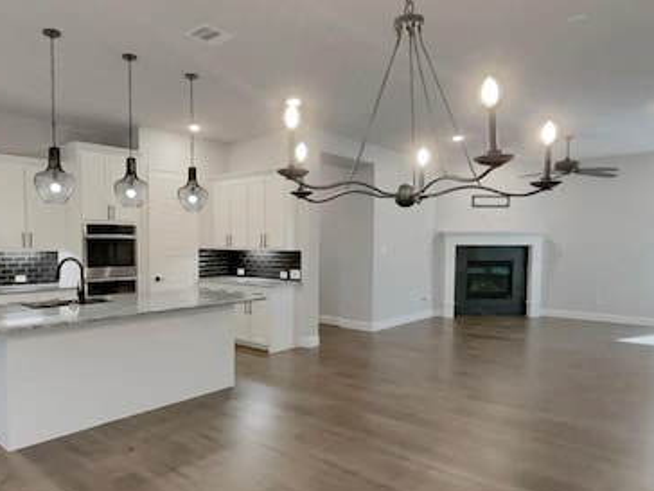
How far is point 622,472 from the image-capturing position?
128 inches

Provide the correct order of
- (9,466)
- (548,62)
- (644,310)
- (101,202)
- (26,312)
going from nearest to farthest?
(9,466) < (26,312) < (548,62) < (101,202) < (644,310)

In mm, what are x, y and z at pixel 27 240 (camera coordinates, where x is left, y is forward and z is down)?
(3424, 5142, -59)

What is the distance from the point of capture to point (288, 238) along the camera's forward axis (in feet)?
21.2

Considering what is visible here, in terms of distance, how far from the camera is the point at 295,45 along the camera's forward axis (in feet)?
12.3

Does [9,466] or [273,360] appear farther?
[273,360]

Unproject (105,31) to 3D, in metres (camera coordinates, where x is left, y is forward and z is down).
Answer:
(1.60, 3.36, -1.51)

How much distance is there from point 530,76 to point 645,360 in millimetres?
3867

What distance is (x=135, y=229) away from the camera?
595cm

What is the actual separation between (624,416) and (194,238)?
199 inches

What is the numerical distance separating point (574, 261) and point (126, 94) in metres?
8.29

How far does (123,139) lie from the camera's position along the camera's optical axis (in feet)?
20.9

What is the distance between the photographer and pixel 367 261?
313 inches

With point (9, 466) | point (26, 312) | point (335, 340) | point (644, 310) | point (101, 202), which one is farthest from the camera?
point (644, 310)

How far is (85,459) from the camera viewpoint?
2973 mm

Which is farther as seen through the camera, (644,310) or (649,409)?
(644,310)

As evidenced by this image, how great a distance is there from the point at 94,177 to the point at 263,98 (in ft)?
7.42

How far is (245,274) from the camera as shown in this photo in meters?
7.30

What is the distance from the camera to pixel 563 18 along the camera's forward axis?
352 cm

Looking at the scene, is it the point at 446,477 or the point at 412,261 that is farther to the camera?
the point at 412,261

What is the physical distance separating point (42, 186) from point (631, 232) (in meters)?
9.26

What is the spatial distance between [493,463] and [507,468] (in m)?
0.10

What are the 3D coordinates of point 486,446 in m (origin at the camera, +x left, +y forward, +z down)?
(-1.09, 3.55, 1.43)
